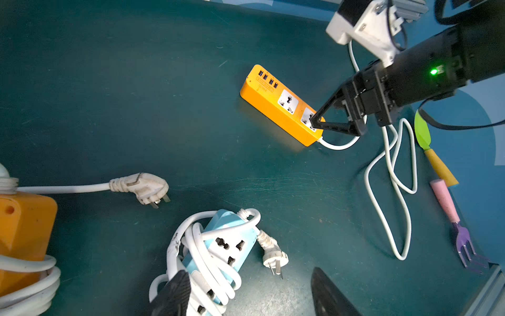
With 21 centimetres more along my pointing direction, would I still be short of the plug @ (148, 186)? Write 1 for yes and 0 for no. 0
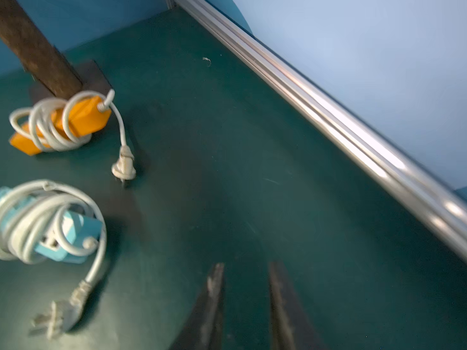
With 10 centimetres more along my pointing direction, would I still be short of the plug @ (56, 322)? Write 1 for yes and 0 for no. 0
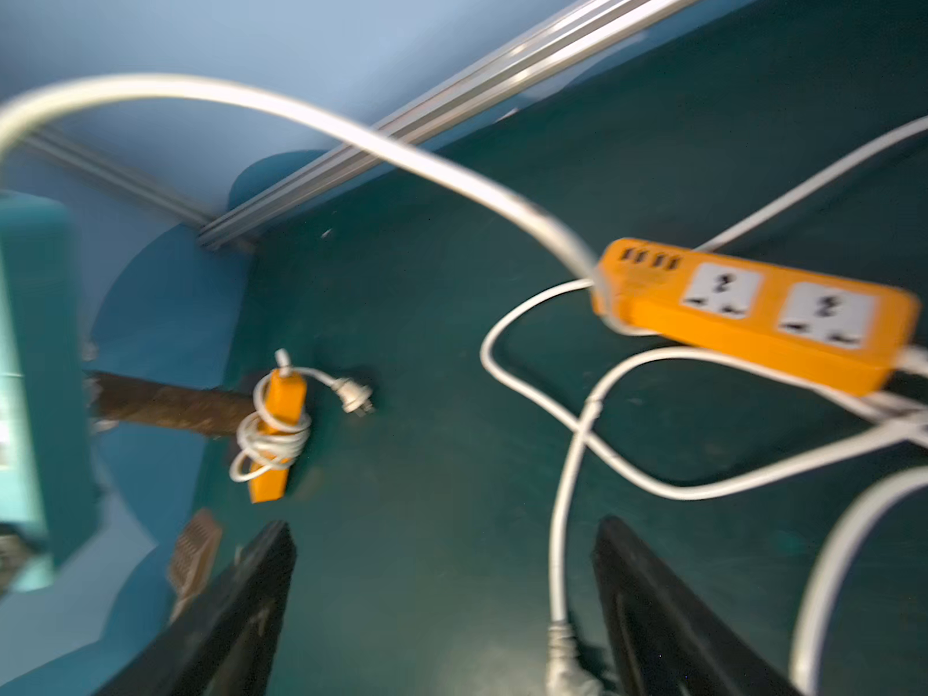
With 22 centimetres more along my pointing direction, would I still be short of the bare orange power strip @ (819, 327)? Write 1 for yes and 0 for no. 0
